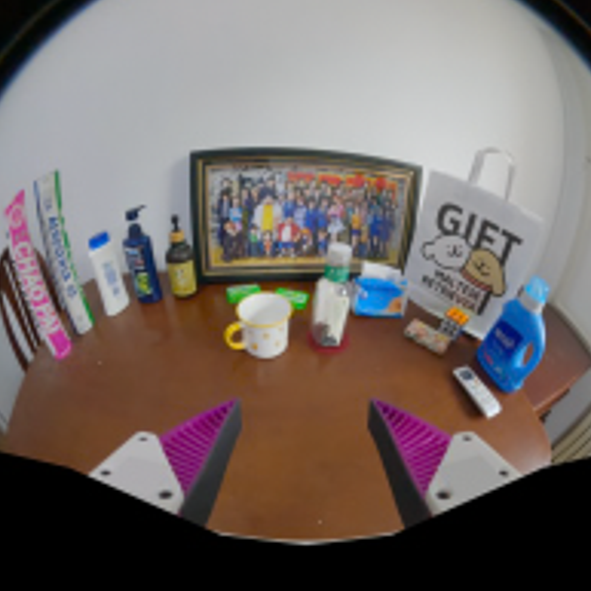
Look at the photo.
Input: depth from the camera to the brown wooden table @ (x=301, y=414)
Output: 39.2 cm
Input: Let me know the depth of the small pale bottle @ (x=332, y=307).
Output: 45.7 cm
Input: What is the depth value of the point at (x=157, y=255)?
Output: 70.5 cm
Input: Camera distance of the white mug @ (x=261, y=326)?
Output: 43.0 cm
